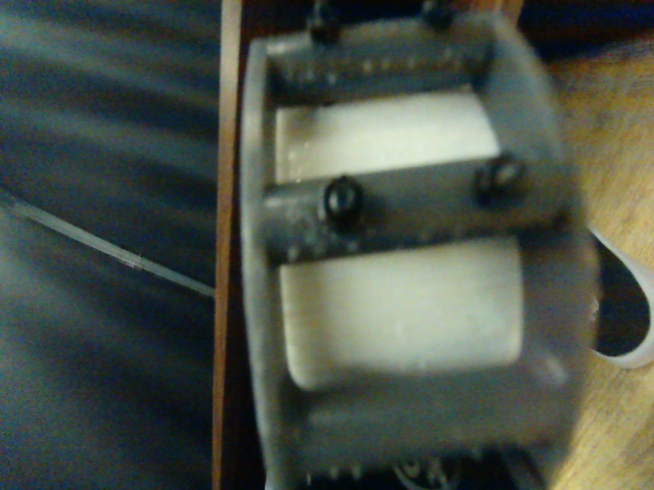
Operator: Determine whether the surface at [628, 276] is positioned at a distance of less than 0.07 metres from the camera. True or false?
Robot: False.
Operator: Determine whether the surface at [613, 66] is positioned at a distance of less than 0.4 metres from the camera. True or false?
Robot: True.
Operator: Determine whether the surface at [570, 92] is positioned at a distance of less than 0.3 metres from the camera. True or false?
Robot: True.
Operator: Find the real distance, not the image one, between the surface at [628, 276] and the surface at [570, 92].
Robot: About 0.130 metres.
